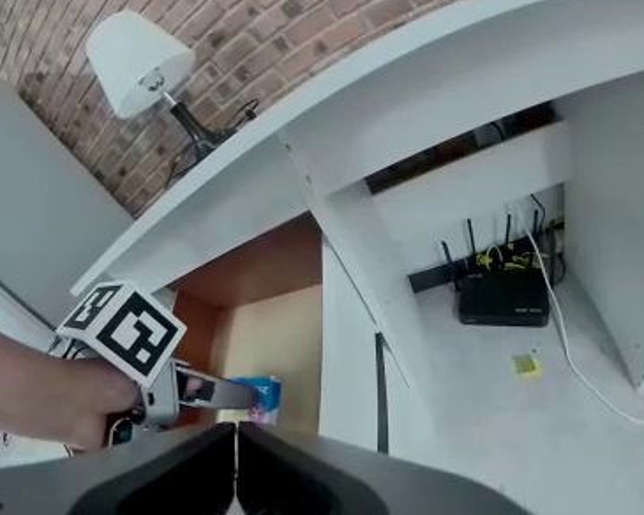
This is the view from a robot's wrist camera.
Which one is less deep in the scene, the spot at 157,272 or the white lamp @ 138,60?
spot at 157,272
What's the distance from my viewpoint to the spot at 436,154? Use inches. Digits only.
27.3
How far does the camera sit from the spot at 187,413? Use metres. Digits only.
0.340
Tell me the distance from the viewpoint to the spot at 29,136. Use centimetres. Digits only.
50.0
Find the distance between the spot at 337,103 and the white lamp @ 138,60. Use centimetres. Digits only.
46.0
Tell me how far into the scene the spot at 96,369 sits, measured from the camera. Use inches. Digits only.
5.2
